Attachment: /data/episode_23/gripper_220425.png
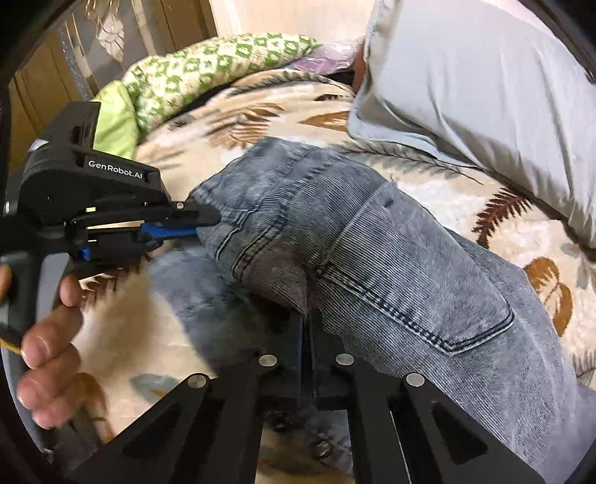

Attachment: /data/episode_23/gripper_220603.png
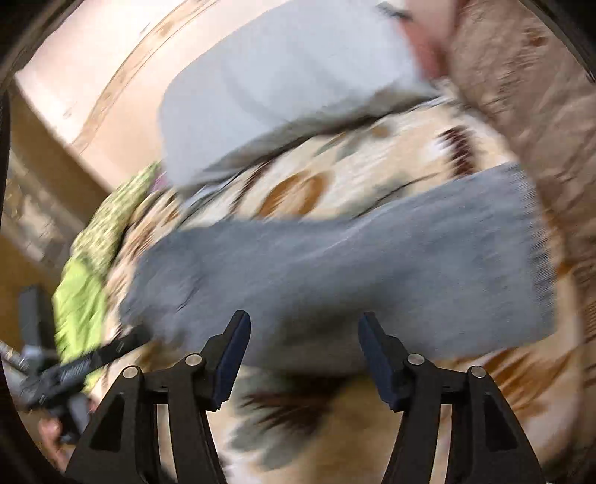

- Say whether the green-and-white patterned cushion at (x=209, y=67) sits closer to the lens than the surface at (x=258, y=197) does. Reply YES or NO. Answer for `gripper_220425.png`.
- NO.
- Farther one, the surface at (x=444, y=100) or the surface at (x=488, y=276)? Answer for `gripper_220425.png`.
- The surface at (x=444, y=100).
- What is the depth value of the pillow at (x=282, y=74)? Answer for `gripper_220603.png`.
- 332 millimeters.
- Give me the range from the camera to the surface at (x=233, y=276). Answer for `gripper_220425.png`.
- 148 millimeters.
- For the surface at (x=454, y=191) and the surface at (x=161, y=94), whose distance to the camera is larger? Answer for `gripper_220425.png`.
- The surface at (x=161, y=94).
